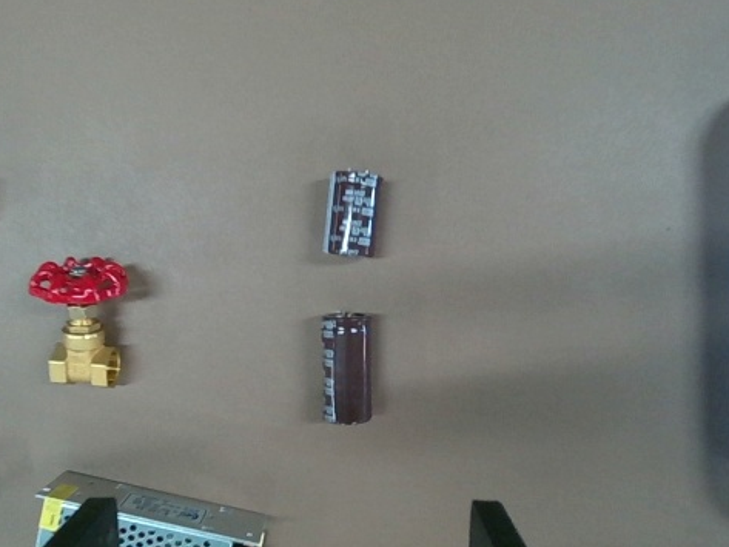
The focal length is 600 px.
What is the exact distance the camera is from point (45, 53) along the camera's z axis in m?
0.347

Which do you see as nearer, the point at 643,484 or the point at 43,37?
the point at 43,37

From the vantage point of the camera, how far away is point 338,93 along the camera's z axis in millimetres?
357

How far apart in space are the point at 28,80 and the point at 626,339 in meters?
0.390

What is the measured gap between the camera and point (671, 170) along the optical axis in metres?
0.369

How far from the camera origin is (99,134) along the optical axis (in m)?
0.350

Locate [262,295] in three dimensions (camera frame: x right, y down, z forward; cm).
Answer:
(-6.1, 1.3, 35.8)

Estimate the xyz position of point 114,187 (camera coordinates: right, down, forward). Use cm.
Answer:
(-14.9, -5.1, 35.1)

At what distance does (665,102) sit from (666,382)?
169 mm

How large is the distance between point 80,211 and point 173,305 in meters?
0.078

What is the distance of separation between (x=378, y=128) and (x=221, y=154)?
94 mm

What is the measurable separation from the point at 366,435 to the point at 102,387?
0.540 feet

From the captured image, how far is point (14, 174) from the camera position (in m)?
0.347

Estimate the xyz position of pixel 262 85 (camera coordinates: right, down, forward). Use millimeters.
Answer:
(-60, -110, 354)

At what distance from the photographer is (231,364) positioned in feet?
1.175

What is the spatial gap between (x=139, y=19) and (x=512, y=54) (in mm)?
219

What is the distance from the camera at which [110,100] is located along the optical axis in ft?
1.146

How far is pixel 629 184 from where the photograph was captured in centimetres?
36.8

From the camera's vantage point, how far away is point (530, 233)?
0.365 meters
